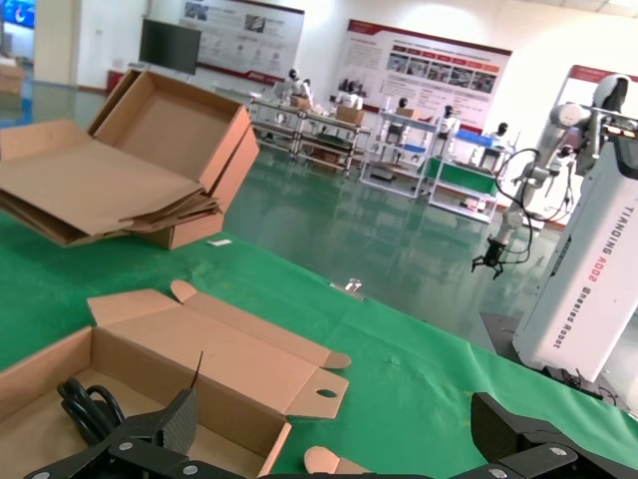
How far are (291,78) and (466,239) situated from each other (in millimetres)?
3855

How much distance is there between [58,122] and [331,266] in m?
2.24

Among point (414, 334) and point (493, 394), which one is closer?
point (493, 394)

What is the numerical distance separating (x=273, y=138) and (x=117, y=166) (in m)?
6.03

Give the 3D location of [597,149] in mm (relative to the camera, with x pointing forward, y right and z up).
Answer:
(1482, 1062, 354)

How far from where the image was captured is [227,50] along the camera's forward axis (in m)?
6.64

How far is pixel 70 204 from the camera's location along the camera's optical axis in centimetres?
55.6

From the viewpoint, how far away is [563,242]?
145.2 centimetres

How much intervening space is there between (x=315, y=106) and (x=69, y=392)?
6307 millimetres

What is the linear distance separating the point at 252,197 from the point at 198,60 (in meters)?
4.30

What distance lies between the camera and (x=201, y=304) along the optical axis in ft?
2.02

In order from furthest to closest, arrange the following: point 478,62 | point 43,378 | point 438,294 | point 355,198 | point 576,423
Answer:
point 478,62 > point 355,198 > point 438,294 > point 576,423 > point 43,378

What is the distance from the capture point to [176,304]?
594mm

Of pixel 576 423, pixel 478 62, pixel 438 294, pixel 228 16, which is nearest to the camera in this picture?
pixel 576 423

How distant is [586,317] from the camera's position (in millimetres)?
1368

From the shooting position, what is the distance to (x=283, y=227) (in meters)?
3.32

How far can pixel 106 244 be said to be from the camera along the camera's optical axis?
71.2 centimetres

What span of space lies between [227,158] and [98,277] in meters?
0.32

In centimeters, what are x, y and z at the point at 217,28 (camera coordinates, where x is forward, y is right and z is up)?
(661.9, -176.2, 363.7)

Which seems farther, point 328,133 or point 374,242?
point 328,133

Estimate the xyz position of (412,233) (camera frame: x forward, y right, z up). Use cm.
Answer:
(415.9, 97.0, 8.9)

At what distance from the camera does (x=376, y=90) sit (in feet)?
20.05

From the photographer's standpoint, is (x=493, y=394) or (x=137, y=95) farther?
(x=137, y=95)
